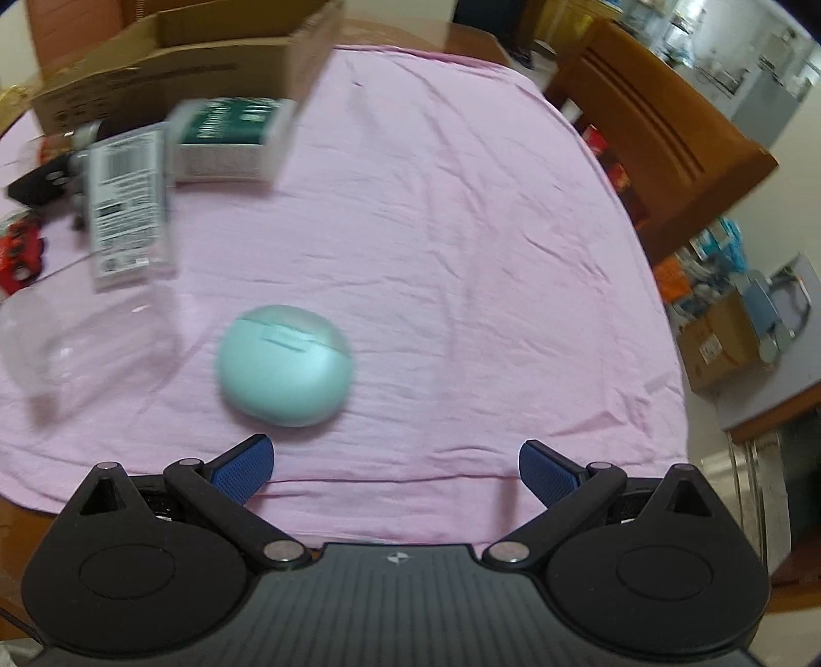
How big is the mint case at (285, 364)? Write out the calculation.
Physical span ≈ 5.0 cm
Opposite edges: (266, 423), (304, 309)
Apparent span = √((304 - 266)² + (423 - 309)²) = 120 px
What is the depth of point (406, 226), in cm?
21.2
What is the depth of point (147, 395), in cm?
14.6
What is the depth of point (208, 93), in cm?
19.6
